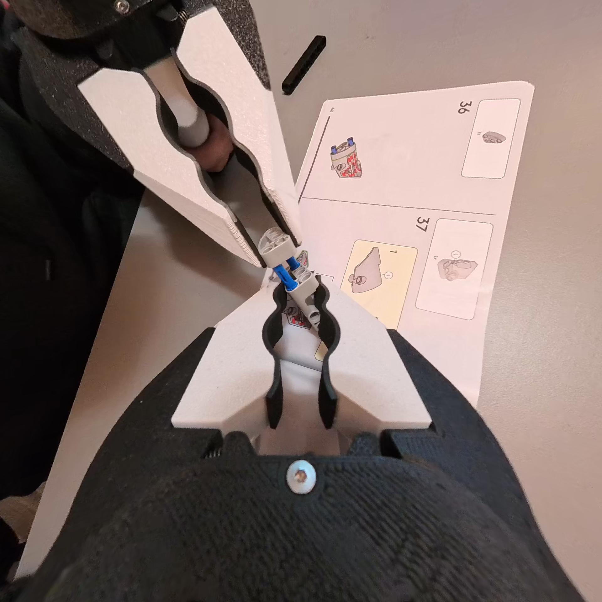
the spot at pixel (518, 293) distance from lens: 0.121 meters
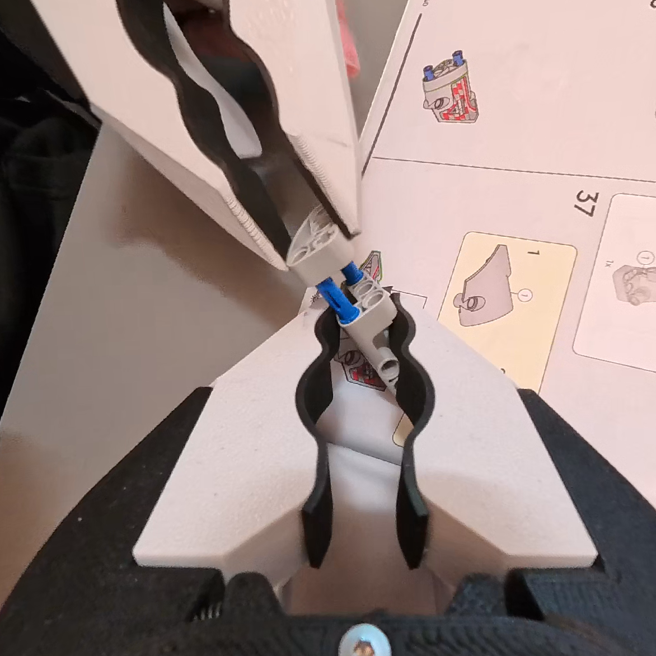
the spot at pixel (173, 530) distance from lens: 0.068 meters
